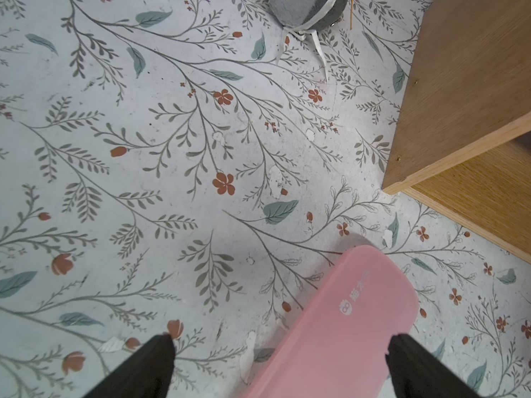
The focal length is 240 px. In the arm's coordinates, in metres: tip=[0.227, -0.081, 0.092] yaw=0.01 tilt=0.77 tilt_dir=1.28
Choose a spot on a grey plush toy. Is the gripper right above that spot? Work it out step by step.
Grey plush toy: at (305, 16)
Where the gripper would land: (255, 316)
Offset right in the picture ≈ 0.032 m
Offset up in the picture ≈ 0.236 m
Picture right, in the arm's axes = (cos(yaw), sin(yaw)) = (cos(0.01), sin(0.01)) = (1.000, 0.010)
Picture up, in the arm's axes = (-sin(yaw), cos(yaw)) = (-0.010, 1.000)
Move = offset right × picture right + offset up × picture up = 0.032 × (1.000, 0.010) + 0.236 × (-0.010, 1.000) = (0.030, 0.236) m
Goal = tip + move = (0.227, -0.081) + (0.030, 0.236) = (0.257, 0.155) m
Distance to move = √(0.030² + 0.236²) = 0.238 m
Lined up (within 0.02 m)? 0.238 ≥ 0.02, so no
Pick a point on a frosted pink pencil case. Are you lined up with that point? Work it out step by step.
Frosted pink pencil case: at (316, 385)
Where the gripper would land: (255, 316)
Offset right in the picture ≈ 0.046 m
Offset up in the picture ≈ -0.045 m
Picture right, in the arm's axes = (cos(yaw), sin(yaw)) = (cos(0.01), sin(0.01)) = (1.000, 0.010)
Picture up, in the arm's axes = (-sin(yaw), cos(yaw)) = (-0.010, 1.000)
Move = offset right × picture right + offset up × picture up = 0.046 × (1.000, 0.010) + (-0.045) × (-0.010, 1.000) = (0.046, -0.045) m
Goal = tip + move = (0.227, -0.081) + (0.046, -0.045) = (0.273, -0.126) m
Distance to move = √(0.046² + (-0.045)²) = 0.064 m
Lined up (within 0.02 m)? 0.064 ≥ 0.02, so no
